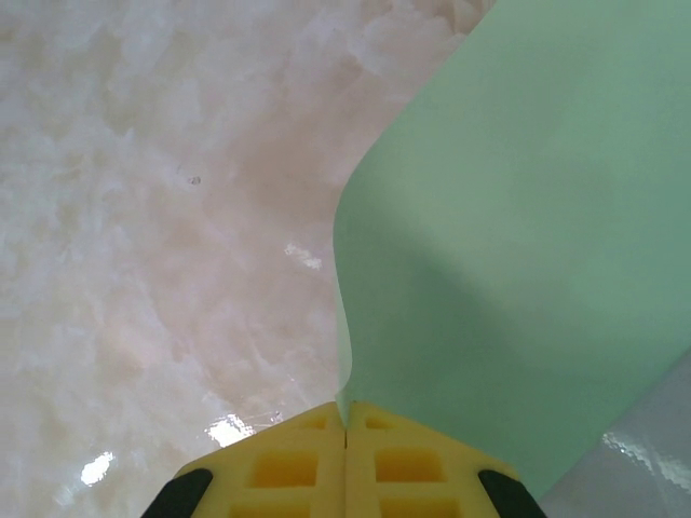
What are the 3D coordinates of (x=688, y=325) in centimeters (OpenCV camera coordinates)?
(8.4, 1.5, 10.3)

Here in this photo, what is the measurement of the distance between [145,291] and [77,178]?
0.221ft

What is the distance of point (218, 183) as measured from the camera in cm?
16.0

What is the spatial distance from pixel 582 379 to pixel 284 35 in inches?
6.19

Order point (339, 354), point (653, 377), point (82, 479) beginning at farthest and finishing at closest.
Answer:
point (82, 479)
point (339, 354)
point (653, 377)

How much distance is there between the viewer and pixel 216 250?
0.15m

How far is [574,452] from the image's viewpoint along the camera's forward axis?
107 millimetres

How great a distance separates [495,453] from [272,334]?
75mm

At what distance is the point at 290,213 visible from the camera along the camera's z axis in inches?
5.84

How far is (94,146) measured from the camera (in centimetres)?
18.5

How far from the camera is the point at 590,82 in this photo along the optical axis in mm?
120

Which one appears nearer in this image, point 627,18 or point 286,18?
point 627,18

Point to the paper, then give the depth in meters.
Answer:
[518, 237], 0.117 meters

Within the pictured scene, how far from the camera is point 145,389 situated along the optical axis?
0.15 meters

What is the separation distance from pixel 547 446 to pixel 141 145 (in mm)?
181

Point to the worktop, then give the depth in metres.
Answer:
(162, 217), 0.165 metres

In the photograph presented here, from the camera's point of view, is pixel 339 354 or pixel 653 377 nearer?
pixel 653 377

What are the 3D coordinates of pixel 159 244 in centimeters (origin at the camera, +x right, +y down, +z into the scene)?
(-7.2, -0.7, 16.3)

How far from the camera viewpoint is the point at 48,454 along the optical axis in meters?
0.16
